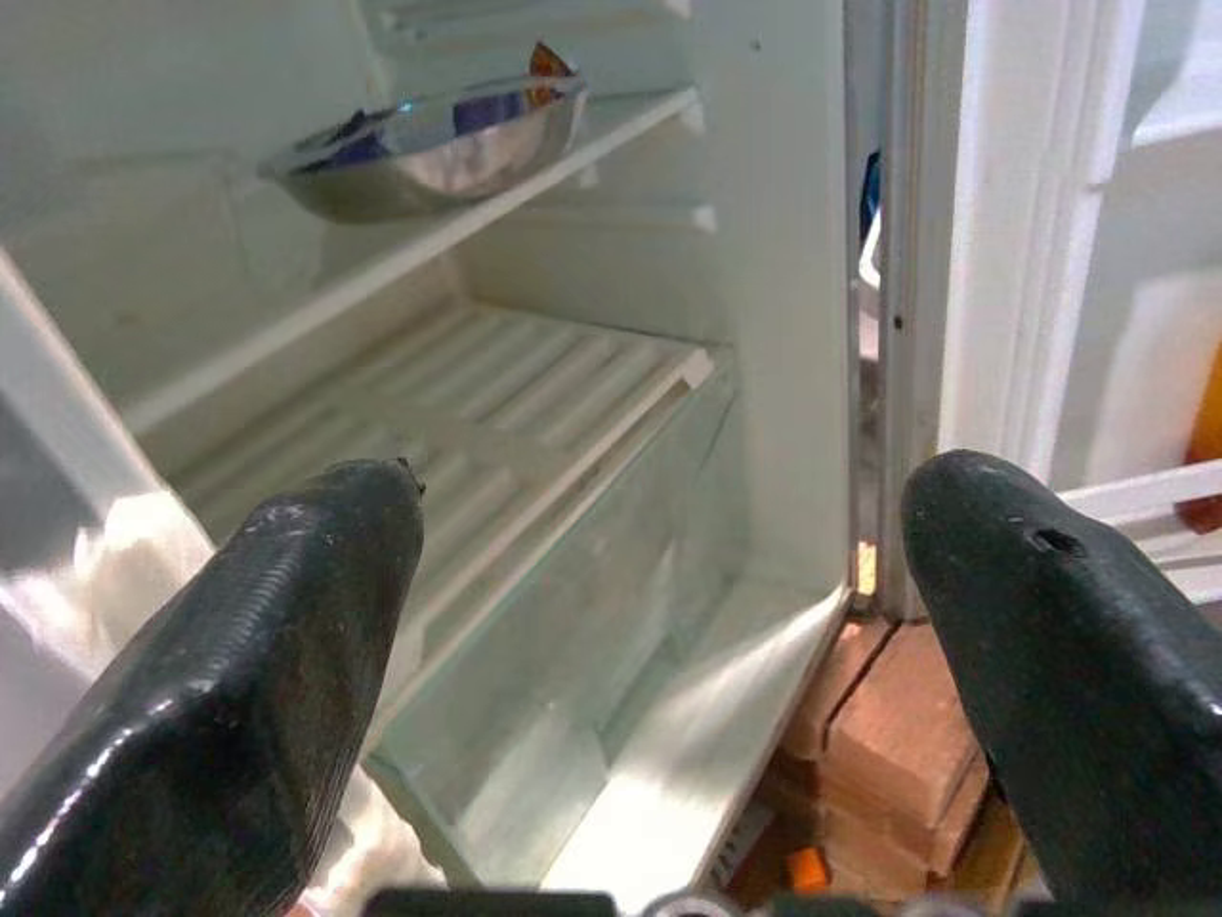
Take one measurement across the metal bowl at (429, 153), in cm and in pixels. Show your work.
Physical size ≈ 13.7 cm
Edges: (280, 185), (577, 122)
Size in the image = sqrt((577 - 280)^2 + (185 - 122)^2) = 304 px
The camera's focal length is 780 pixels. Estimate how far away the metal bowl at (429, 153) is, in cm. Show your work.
Depth = focal length * physical size / size in the image = 780 * 13.7 / 304 = 35.2 cm
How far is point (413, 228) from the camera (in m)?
0.346
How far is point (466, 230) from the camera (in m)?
0.352
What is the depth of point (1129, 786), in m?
0.062
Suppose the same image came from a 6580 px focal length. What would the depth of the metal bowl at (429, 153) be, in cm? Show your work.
Depth = focal length * physical size / size in the image = 6580 * 13.7 / 304 = 296.5 cm
